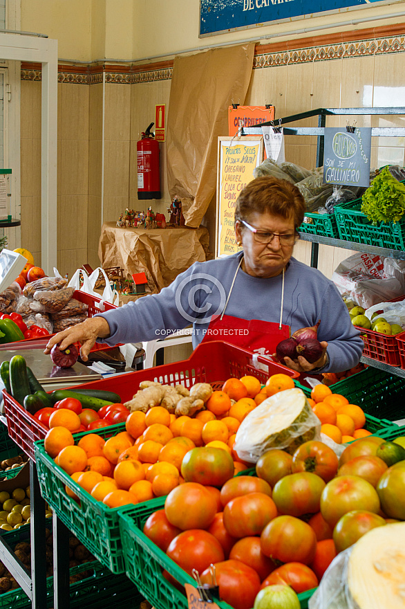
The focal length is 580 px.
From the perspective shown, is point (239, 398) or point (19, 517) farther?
point (19, 517)

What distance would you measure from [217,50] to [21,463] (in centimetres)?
341

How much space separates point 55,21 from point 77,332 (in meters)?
5.06

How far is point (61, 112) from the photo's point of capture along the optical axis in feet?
20.5

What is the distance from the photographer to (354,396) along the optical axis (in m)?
2.76

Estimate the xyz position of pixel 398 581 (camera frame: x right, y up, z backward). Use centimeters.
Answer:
(23, -33, -70)

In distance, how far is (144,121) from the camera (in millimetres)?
5941

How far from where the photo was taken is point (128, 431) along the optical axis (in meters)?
1.42

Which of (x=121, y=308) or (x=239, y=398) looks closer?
(x=239, y=398)

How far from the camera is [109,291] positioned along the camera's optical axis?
3.36 m

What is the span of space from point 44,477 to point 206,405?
43 cm

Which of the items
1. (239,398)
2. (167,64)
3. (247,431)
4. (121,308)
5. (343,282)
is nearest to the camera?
(247,431)

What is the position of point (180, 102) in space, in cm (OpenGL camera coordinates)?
(-18, 170, -495)

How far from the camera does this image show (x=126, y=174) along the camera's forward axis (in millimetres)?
6262

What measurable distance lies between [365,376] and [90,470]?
71.7 inches

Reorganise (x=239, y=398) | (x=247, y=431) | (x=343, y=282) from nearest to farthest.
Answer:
1. (x=247, y=431)
2. (x=239, y=398)
3. (x=343, y=282)

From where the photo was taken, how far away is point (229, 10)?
180 inches

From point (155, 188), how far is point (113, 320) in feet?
12.1

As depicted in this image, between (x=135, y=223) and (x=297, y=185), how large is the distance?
7.44 feet

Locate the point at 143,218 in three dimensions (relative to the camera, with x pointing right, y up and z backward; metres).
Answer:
(-0.51, 0.74, -5.04)

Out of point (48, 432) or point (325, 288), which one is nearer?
point (48, 432)

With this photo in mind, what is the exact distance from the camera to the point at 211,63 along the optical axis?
182 inches

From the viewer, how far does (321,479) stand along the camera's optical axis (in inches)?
39.2
